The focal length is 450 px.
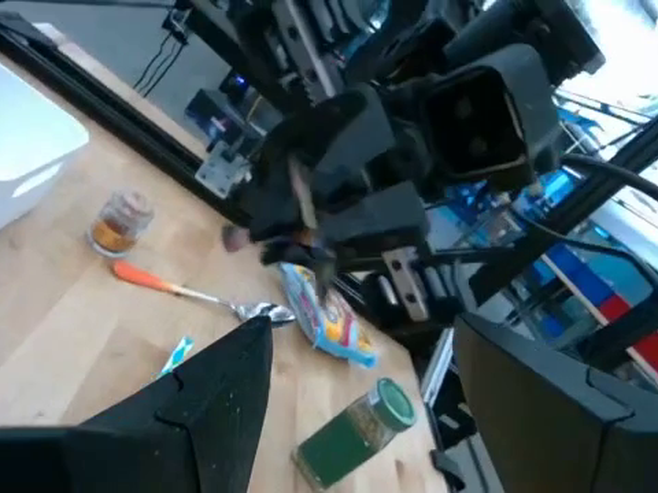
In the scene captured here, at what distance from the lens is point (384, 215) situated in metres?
0.195

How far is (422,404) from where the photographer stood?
63.9 cm

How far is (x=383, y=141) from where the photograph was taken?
0.191 metres

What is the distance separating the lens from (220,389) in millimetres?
68

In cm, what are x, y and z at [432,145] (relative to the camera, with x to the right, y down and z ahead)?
(5.0, -4.9, 21.9)

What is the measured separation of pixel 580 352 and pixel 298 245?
2.492ft

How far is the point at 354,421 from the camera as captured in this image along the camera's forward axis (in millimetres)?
356

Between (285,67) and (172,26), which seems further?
(172,26)

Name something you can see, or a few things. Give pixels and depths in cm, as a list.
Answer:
- orange-handled utensil (158, 282): 41.7 cm

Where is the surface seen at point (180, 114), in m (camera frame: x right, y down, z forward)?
(-0.964, -0.857, 2.853)

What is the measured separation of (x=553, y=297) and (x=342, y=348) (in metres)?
4.571

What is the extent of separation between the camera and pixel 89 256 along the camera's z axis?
384 mm

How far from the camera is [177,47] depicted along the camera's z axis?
1.043m

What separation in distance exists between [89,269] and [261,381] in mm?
340

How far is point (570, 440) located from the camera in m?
0.065

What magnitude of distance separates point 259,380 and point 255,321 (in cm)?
1.6

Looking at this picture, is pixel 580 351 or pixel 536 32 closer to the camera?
pixel 536 32

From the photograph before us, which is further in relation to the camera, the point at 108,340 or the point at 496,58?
the point at 108,340
